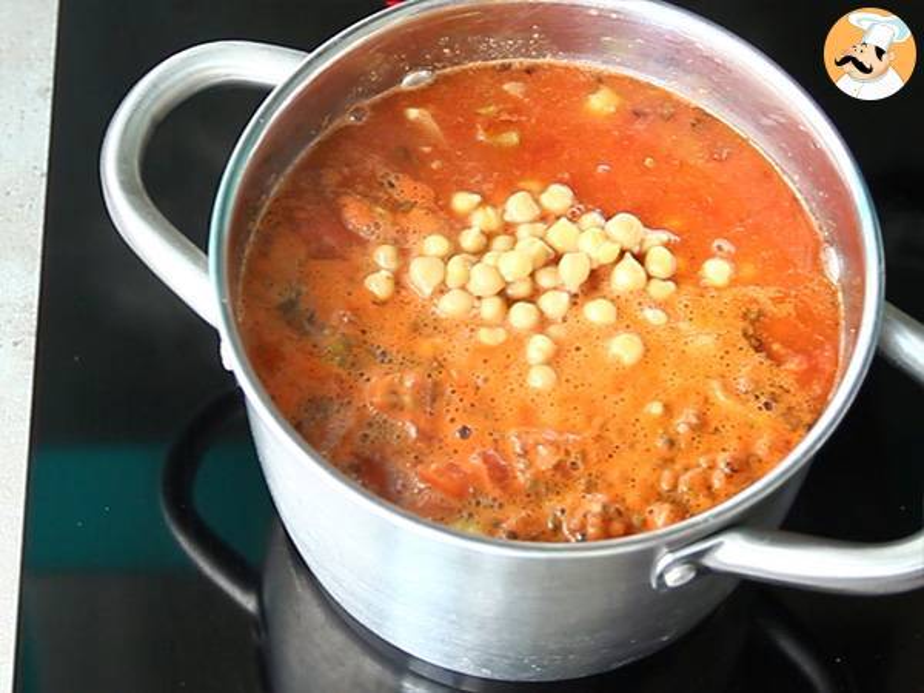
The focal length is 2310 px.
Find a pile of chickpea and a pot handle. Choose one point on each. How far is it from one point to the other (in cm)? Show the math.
Pile of chickpea: pixel (538, 270), depth ≈ 83.7 cm
Pot handle: pixel (134, 143), depth ≈ 80.1 cm
Gap across the image ≈ 14.8 cm
Depth gap = 83.7 − 80.1 = 3.6 cm
Total distance = √(gap across the image² + depth gap²) = √(14.8² + 3.6²) = 15.2 cm
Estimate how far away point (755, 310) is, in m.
0.841
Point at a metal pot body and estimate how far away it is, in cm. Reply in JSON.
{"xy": [485, 582], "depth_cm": 73.6}
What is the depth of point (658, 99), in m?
0.897
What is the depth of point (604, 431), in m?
0.805
